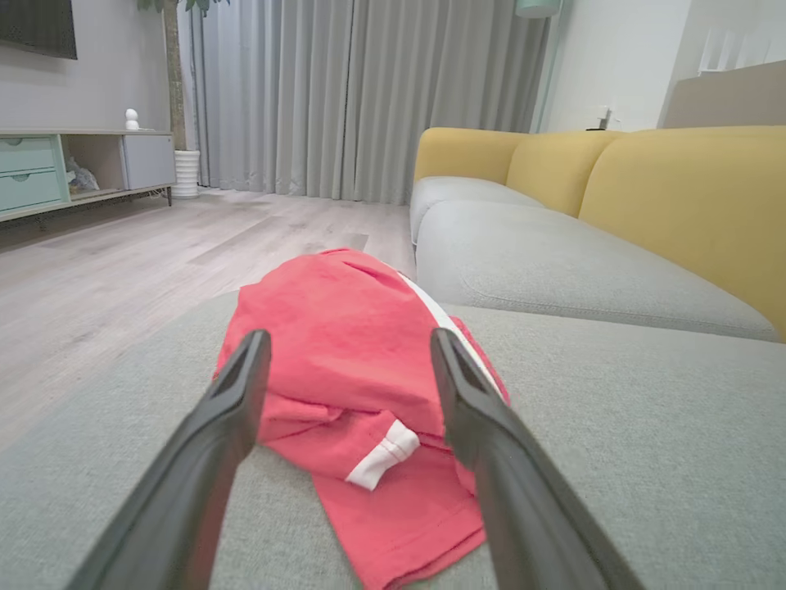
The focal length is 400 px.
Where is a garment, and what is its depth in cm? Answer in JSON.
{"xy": [350, 351], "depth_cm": 25.6}
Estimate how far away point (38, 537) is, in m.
0.20
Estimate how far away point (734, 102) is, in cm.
121.1
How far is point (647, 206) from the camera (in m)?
1.12
